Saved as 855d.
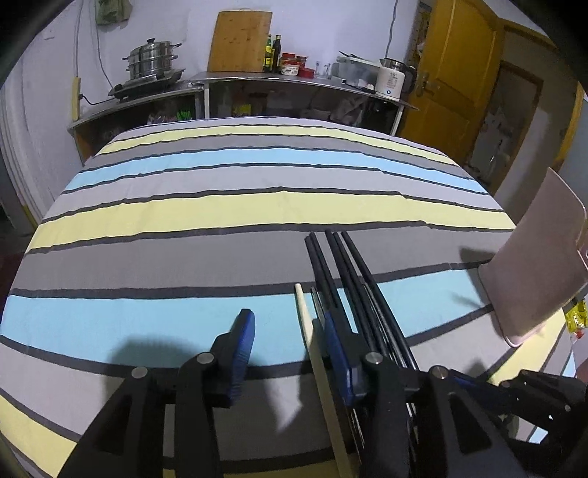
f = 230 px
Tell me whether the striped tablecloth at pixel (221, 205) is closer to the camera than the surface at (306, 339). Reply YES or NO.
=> NO
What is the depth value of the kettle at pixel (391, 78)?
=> 80.1cm
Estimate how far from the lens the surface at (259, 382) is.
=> 10.4cm
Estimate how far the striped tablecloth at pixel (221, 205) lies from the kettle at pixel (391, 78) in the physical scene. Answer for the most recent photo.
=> 121.1cm
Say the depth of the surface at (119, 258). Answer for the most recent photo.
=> 13.6cm
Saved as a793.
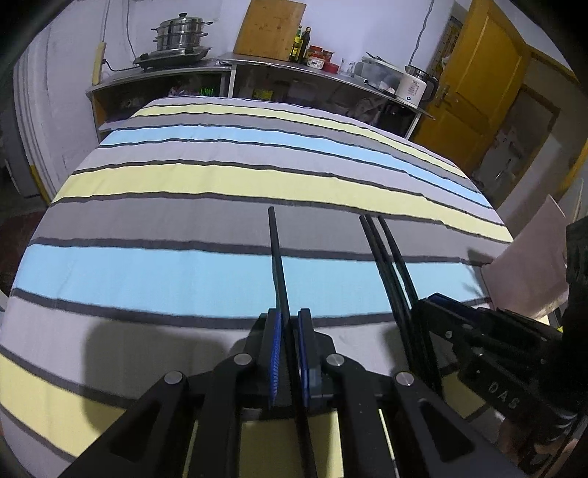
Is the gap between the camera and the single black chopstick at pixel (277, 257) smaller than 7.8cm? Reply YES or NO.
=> NO
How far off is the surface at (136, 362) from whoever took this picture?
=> 9.3cm
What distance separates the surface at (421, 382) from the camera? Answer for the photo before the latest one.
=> 6.6cm
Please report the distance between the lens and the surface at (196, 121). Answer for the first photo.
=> 33.5cm
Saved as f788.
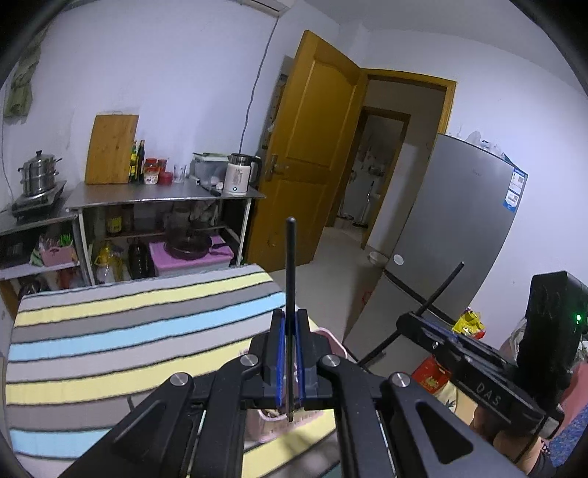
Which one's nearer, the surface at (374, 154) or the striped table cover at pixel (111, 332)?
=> The striped table cover at pixel (111, 332)
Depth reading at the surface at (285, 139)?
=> 138.1cm
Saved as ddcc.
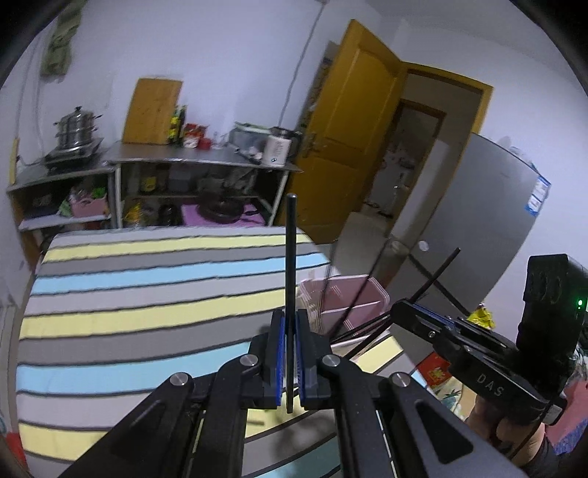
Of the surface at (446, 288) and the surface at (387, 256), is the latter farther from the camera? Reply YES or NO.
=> YES
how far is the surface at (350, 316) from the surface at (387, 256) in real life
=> 244.3cm
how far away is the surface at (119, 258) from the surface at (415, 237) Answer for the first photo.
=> 25.6cm
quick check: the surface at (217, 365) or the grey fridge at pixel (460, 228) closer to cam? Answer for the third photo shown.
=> The surface at (217, 365)
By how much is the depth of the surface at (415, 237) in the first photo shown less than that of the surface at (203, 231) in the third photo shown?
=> 131.9cm
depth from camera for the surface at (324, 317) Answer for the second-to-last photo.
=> 167.2cm
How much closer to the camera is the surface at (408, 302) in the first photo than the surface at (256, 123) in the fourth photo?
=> 133.2cm
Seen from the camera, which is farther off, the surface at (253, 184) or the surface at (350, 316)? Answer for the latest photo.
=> The surface at (253, 184)
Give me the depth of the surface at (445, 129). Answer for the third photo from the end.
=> 109.9cm
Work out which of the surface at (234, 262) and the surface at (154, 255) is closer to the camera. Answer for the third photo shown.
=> The surface at (154, 255)
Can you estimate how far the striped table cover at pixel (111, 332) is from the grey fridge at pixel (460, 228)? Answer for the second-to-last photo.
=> 125.3cm
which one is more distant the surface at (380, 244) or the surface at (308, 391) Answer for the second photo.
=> The surface at (380, 244)
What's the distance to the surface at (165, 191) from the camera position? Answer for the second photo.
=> 16.7cm
